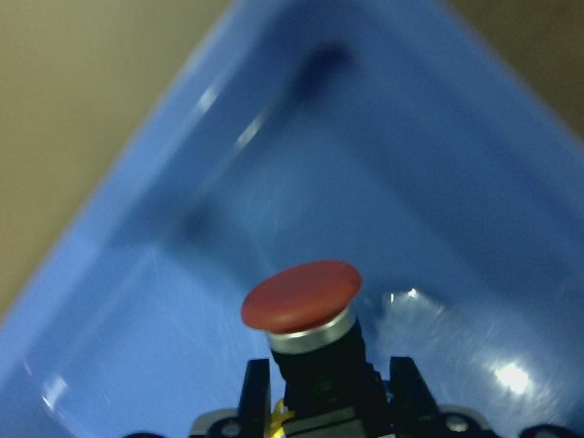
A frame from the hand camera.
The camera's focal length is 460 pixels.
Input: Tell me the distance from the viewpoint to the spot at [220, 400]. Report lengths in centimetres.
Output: 22.2 cm or so.
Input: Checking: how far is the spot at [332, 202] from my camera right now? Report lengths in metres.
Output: Its depth is about 0.191 m.
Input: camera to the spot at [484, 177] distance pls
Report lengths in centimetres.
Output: Depth: 18.2 cm.
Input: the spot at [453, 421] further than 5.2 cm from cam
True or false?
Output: True
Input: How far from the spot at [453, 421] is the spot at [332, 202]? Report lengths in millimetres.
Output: approx 96 mm
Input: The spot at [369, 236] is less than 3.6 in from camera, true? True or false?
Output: False
